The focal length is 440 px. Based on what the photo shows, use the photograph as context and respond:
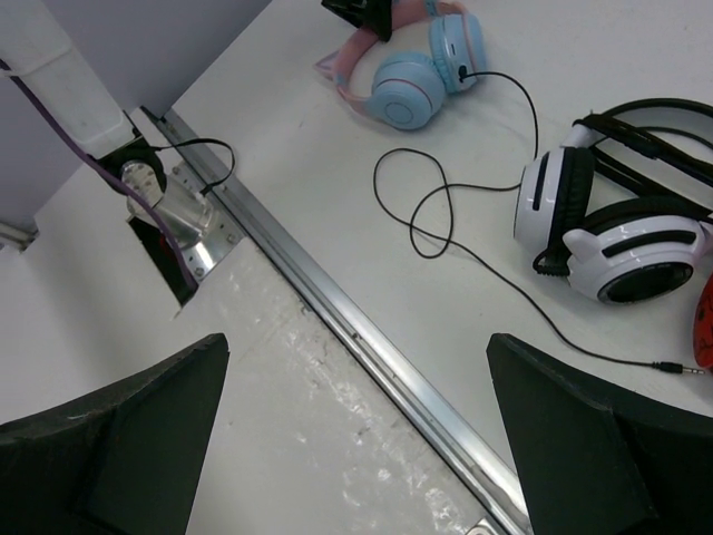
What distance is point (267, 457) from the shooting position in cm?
44.5

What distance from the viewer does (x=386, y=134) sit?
0.537 m

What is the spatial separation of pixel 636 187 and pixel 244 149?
0.487 meters

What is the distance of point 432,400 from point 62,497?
37.0cm

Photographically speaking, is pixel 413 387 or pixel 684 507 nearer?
pixel 684 507

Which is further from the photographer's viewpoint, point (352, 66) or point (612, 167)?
point (352, 66)

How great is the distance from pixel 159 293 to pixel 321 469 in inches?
12.88

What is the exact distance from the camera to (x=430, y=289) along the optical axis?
0.447m

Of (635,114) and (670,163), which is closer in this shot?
(670,163)

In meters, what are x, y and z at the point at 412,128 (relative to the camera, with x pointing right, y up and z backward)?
(0.060, 0.169, -0.520)

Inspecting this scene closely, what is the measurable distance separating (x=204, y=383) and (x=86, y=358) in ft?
1.917

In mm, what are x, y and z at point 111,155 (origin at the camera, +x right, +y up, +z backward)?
(-261, 120, -454)

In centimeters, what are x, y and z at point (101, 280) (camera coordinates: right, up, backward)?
(-38.2, -1.4, -63.9)

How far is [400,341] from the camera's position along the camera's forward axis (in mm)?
441

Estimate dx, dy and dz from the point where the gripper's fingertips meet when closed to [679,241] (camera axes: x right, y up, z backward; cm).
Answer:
(22.2, 4.4, -15.3)

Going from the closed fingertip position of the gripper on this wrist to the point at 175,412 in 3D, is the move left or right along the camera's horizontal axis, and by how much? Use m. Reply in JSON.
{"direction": "left", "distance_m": 0.044}

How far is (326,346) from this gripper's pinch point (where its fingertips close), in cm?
32.2

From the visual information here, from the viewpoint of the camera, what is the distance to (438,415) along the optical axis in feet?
1.322

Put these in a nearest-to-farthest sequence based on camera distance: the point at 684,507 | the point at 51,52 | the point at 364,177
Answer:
the point at 684,507, the point at 51,52, the point at 364,177

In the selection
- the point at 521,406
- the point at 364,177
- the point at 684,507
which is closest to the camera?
the point at 684,507

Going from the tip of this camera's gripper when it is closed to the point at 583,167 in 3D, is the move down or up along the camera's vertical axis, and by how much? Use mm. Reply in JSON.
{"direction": "up", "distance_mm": 102}

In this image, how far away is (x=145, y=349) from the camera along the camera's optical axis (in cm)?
56.0

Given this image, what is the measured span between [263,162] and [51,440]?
0.573 metres

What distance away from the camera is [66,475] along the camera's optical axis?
0.067 metres

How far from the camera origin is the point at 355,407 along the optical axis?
1.406ft

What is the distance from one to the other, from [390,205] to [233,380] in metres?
0.266

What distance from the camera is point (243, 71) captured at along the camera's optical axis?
0.689 m
